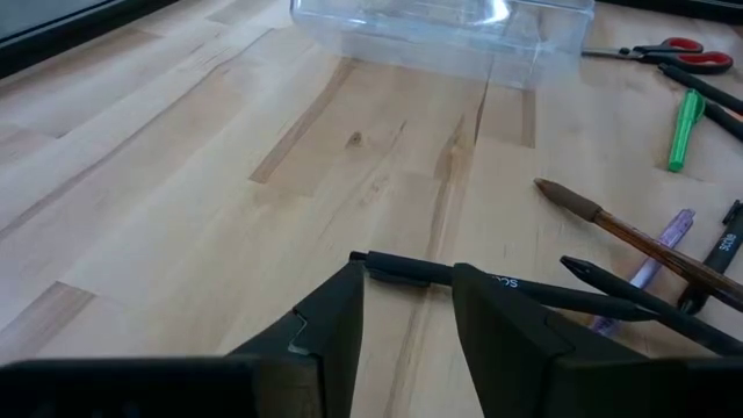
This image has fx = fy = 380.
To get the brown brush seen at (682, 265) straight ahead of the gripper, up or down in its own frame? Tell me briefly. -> Move down.
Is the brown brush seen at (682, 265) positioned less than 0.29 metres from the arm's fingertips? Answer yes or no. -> Yes.
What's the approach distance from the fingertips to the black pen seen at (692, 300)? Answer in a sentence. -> The black pen seen at (692, 300) lies ahead of the gripper tips, along the gripper axis, by 72 millimetres.
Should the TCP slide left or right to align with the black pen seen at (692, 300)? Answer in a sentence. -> The black pen seen at (692, 300) is positioned to the gripper's right.
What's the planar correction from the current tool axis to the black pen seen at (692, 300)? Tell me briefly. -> It's 156 millimetres right and 54 millimetres down.
